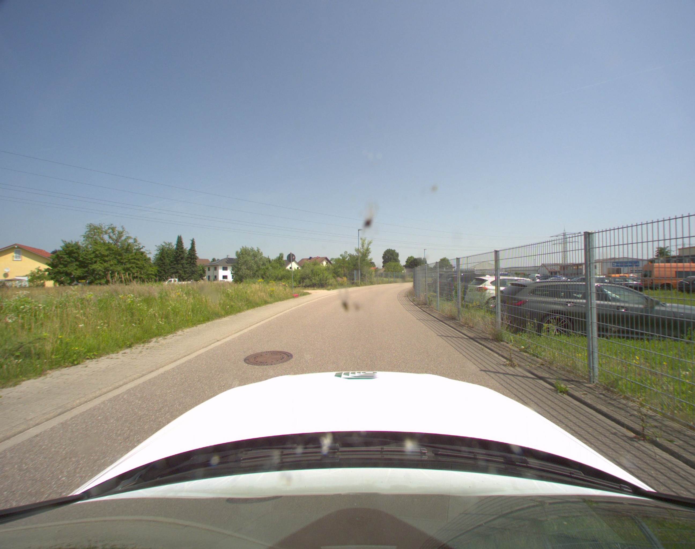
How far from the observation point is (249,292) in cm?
1246

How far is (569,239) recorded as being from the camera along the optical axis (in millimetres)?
3947

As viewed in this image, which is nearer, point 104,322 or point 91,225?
point 104,322

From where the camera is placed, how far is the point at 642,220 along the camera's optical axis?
114 inches

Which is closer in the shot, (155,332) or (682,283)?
(682,283)

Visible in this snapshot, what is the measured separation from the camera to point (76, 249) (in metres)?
45.2

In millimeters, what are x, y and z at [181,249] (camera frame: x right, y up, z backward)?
(-45575, 6069, -69152)

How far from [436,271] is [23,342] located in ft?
37.4

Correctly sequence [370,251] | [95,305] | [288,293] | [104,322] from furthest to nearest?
[370,251] > [288,293] > [95,305] > [104,322]

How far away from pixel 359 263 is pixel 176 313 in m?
28.8

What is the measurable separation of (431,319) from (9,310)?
10.6 metres

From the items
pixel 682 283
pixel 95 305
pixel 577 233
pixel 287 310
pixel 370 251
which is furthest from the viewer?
pixel 370 251

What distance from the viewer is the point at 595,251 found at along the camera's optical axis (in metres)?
3.54

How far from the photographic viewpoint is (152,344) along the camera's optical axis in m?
5.57

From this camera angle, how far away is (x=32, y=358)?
12.8ft

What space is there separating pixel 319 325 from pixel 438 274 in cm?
589

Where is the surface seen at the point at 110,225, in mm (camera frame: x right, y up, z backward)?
(-60123, 11564, -64493)

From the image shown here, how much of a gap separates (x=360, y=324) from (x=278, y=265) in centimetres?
7075

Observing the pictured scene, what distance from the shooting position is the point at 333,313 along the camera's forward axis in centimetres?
1022

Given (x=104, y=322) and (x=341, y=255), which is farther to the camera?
(x=341, y=255)

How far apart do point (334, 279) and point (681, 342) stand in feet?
84.0

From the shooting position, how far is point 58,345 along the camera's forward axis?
4.26 metres

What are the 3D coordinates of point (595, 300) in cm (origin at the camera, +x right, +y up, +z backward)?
(332, -36, -354)
